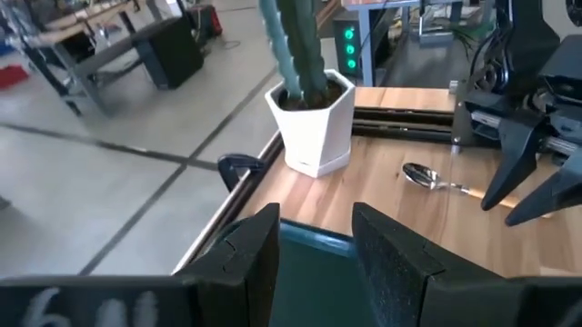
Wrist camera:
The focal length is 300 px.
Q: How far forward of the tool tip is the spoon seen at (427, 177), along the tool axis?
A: Roughly 32.4 centimeters.
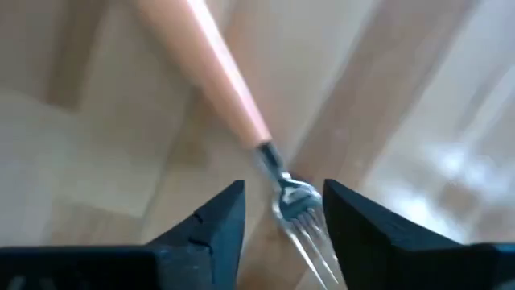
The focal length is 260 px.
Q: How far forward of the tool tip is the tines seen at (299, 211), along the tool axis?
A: Roughly 2.0 centimeters.
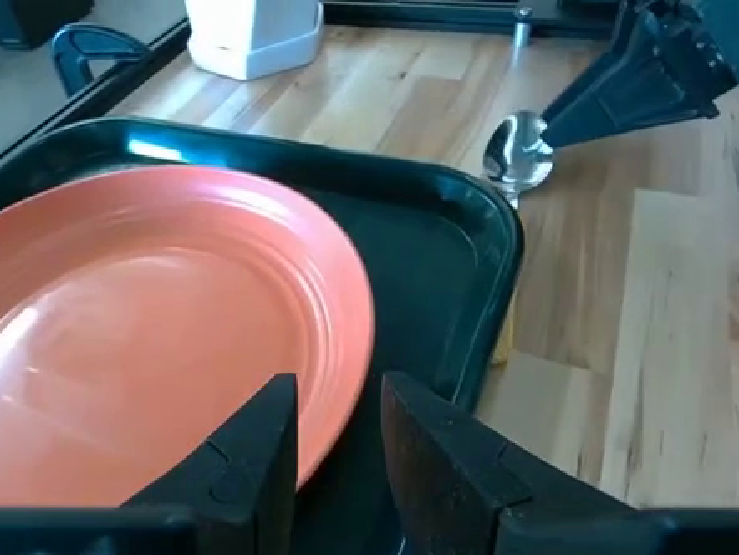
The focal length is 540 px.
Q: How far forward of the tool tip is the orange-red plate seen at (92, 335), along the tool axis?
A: Roughly 16.4 centimeters.
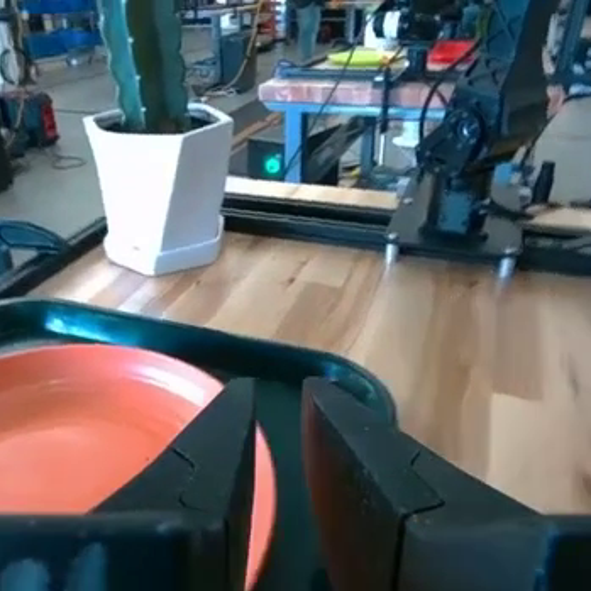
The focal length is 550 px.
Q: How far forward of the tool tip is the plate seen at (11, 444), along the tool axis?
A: Roughly 19.3 centimeters.
